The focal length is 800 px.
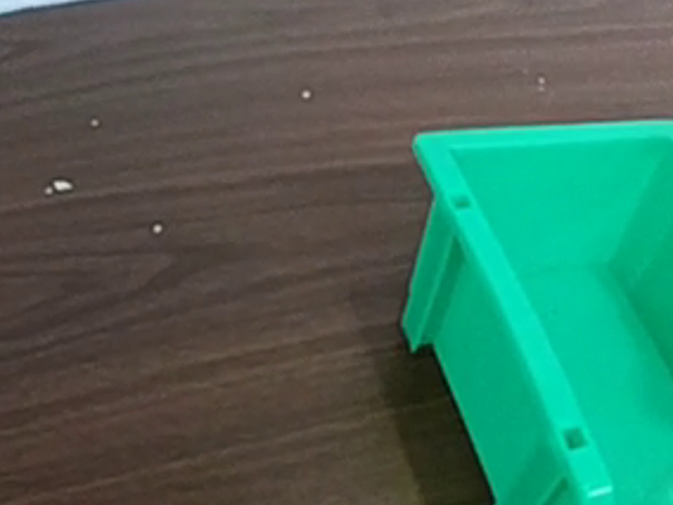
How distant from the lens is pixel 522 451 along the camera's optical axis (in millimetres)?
248

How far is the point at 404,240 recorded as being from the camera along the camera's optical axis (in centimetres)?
35.5

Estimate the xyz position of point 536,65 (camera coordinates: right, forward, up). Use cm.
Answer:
(12.2, 47.1, 11.6)

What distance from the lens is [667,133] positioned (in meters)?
0.30

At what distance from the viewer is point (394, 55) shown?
0.46 m

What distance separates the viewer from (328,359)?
0.31 metres

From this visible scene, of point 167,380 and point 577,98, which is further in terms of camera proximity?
point 577,98

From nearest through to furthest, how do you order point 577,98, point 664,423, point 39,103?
point 664,423
point 39,103
point 577,98

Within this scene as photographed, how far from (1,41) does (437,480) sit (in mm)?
352

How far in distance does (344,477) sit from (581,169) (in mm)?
148

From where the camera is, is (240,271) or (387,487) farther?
(240,271)

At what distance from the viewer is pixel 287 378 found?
0.30m

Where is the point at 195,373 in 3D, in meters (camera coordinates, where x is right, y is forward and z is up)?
(-0.053, 0.295, -0.045)

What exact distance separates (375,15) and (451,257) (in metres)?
0.27

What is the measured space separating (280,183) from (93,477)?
166 millimetres

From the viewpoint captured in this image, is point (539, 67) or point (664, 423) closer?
point (664, 423)

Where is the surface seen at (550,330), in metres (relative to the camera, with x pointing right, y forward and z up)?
(0.090, 0.325, -0.032)

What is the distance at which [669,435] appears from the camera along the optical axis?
29.6cm

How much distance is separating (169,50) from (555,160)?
9.50 inches

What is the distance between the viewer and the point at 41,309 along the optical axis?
0.31 meters

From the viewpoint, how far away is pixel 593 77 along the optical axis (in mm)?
473

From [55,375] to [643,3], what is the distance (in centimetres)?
49.4

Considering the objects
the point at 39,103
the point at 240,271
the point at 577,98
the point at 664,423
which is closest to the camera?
the point at 664,423
